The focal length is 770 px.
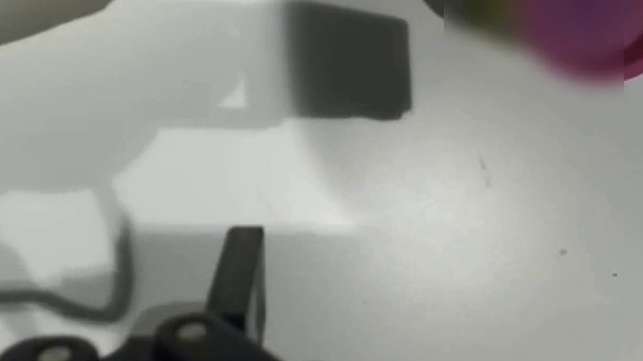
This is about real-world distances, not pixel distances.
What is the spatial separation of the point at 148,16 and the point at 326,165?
0.075m

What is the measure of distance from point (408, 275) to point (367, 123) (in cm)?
5.6

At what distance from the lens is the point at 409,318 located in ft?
0.901

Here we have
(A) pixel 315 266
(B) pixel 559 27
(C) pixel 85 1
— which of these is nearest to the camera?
(B) pixel 559 27

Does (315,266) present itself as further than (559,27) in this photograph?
Yes

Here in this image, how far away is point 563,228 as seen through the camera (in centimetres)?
27.7

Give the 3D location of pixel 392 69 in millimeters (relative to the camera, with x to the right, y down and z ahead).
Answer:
(24, -37, 256)

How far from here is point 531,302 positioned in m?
0.281

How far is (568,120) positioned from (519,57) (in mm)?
29

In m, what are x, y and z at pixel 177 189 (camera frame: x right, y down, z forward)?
(-0.047, 0.003, 0.253)

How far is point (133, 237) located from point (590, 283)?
0.163 meters

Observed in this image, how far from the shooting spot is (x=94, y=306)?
0.256 m

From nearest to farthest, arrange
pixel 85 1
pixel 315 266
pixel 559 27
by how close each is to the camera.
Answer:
pixel 559 27 < pixel 85 1 < pixel 315 266

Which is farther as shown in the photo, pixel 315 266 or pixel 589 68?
pixel 315 266

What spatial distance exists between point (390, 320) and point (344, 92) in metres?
0.082

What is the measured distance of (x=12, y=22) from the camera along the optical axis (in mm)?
235

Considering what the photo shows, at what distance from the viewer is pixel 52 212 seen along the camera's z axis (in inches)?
9.76

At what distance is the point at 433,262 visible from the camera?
27.2cm

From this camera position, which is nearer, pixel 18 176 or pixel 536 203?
pixel 18 176

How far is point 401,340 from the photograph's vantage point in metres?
0.276

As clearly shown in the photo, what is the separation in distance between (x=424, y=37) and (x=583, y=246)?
9.7cm

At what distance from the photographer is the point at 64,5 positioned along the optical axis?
9.31 inches

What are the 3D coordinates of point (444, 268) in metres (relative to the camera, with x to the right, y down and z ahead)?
(0.043, 0.031, 0.273)
